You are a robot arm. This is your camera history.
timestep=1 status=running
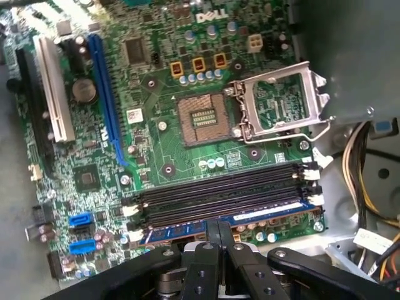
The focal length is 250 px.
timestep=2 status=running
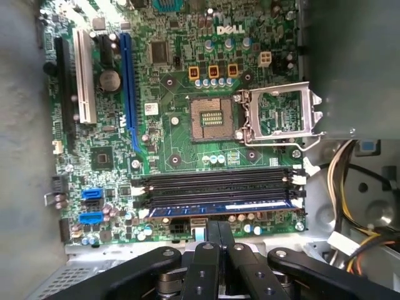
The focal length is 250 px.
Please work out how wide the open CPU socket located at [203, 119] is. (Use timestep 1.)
approximately 1.6 inches
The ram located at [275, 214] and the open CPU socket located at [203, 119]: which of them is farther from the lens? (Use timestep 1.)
the open CPU socket
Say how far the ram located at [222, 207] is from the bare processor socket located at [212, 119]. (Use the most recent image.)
approximately 3.3 inches
